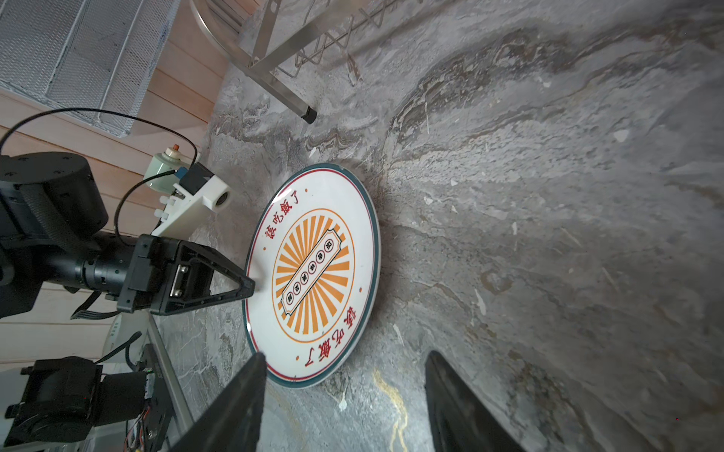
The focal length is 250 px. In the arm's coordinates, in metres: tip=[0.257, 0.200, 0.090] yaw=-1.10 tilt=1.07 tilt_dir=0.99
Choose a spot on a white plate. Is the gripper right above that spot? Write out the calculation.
White plate: pixel (313, 259)
Going straight down, the gripper lands at: (431, 354)
Error right in the image ≈ -0.102 m
Error up in the image ≈ 0.071 m
Image right, in the arm's axes = (cos(yaw), sin(yaw)) = (cos(-1.10), sin(-1.10)) = (0.454, -0.891)
Image up, in the arm's axes = (-sin(yaw), cos(yaw)) = (0.891, 0.454)
Move = error right × image right + error up × image up = -0.102 × (0.454, -0.891) + 0.071 × (0.891, 0.454) = (0.017, 0.123) m
New position = tip + move = (0.257, 0.200) + (0.017, 0.123) = (0.274, 0.323) m
Distance to move = √(0.017² + 0.123²) = 0.124 m
Lined up (within 0.02 m)? 0.124 ≥ 0.02, so no
